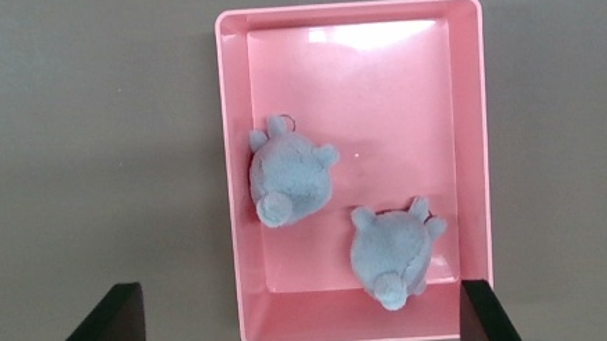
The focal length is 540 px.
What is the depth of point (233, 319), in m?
0.609
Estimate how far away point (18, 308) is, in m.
0.611
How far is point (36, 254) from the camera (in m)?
0.606
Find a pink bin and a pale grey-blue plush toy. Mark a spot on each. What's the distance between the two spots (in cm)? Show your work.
Pink bin: pixel (379, 79), depth ≈ 58.6 cm
Pale grey-blue plush toy: pixel (288, 168), depth ≈ 52.3 cm
Offset across the image ≈ 12.8 cm
Depth offset = 58.6 − 52.3 = 6.3 cm
Total distance = √(offset across the image² + depth offset²) = √(12.8² + 6.3²) = 14.3 cm
